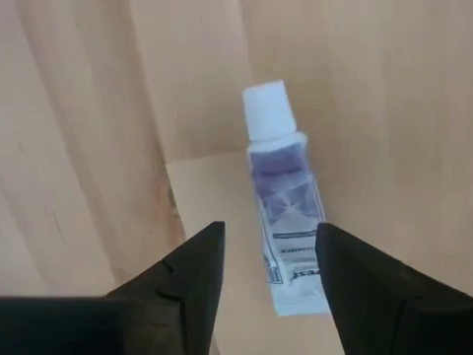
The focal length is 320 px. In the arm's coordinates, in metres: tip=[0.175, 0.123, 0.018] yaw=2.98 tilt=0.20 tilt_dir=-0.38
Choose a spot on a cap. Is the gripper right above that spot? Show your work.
Cap: at (270, 118)
Spot straight below the gripper: (281, 217)
Error right in the picture ≈ -0.005 m
Error up in the picture ≈ 0.037 m
Picture right, in the arm's axes = (cos(yaw), sin(yaw)) = (cos(2.98), sin(2.98)) = (-0.987, 0.161)
Picture up, in the arm's axes = (-sin(yaw), cos(yaw)) = (-0.161, -0.987)
Move = error right × picture right + error up × picture up = -0.005 × (-0.987, 0.161) + 0.037 × (-0.161, -0.987) = (-0.001, -0.037) m
Goal = tip + move = (0.175, 0.123) + (-0.001, -0.037) = (0.174, 0.086) m
Distance to move = √((-0.001)² + (-0.037)²) = 0.037 m
Lined up (within 0.02 m)? 0.037 ≥ 0.02, so no
